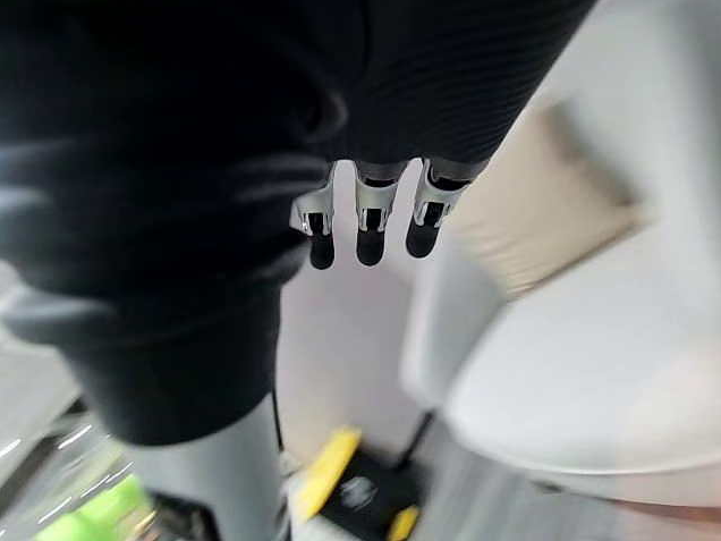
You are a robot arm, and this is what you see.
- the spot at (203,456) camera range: 5.3 centimeters
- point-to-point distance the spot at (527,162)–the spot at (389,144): 76.0 centimeters
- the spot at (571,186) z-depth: 69.1 centimeters
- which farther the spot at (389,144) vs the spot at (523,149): The spot at (523,149)
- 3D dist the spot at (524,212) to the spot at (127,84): 80.9 centimeters
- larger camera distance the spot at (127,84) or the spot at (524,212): The spot at (524,212)
